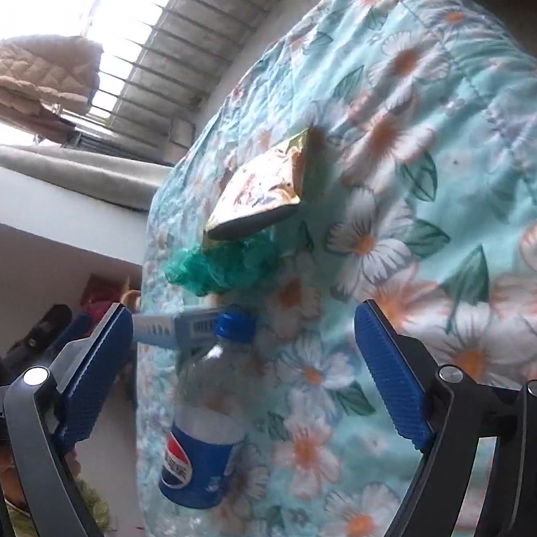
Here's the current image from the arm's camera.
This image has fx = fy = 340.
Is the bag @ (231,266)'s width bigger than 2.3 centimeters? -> Yep.
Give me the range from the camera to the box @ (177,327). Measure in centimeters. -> 26.4
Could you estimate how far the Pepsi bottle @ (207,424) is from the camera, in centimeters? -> 23.3
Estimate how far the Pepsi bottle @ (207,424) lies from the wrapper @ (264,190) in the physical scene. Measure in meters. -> 0.197
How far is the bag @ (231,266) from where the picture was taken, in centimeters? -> 28.0
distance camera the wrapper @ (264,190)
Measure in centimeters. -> 26.5
